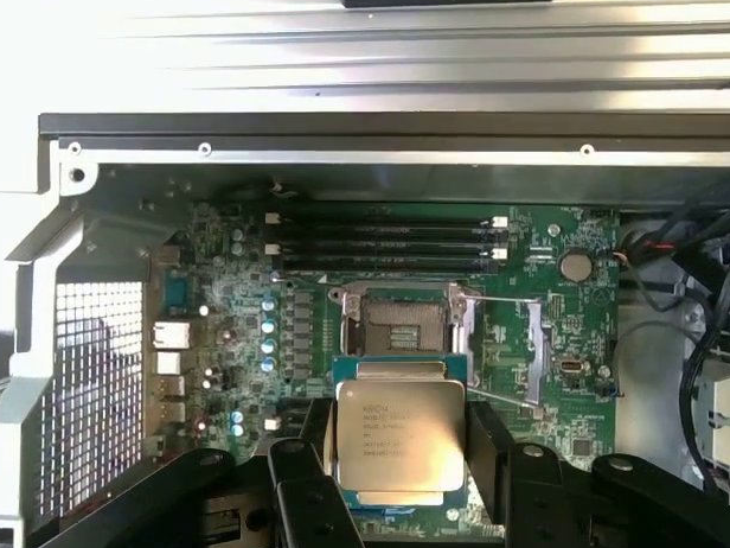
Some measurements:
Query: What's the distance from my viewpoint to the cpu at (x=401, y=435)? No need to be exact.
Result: 14 centimetres.
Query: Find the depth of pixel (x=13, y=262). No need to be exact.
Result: 19 centimetres.
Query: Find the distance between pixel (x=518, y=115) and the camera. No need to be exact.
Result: 17 centimetres.
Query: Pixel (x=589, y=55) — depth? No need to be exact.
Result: 17 centimetres.
